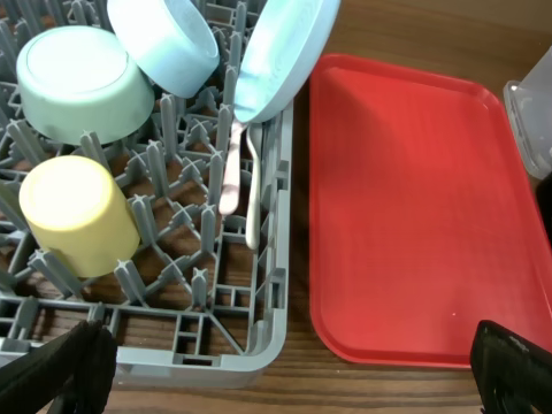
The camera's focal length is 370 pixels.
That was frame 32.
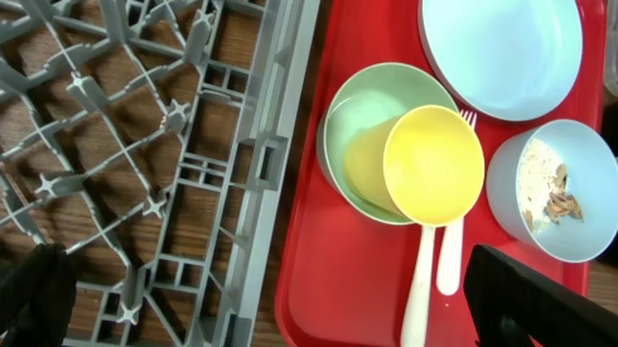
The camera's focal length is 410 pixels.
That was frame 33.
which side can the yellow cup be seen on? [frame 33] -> right
